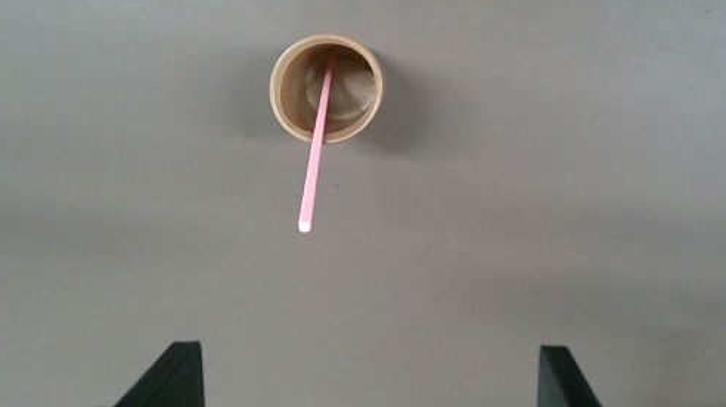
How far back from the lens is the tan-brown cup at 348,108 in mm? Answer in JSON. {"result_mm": 540}
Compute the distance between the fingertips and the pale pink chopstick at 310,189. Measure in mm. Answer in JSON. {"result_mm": 215}
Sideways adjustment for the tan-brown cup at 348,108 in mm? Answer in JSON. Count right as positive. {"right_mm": -47}
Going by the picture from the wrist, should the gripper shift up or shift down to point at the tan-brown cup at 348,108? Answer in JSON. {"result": "up"}
